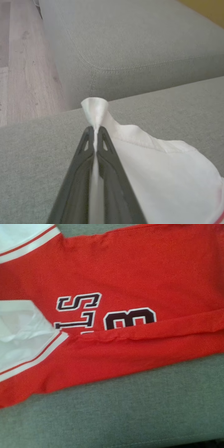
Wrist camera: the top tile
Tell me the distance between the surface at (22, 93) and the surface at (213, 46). 30.0 inches
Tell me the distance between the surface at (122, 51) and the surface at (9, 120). 21.1 inches
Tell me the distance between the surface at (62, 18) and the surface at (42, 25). 34.1 inches
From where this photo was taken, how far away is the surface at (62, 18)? 19.5 inches
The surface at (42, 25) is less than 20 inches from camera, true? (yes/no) no
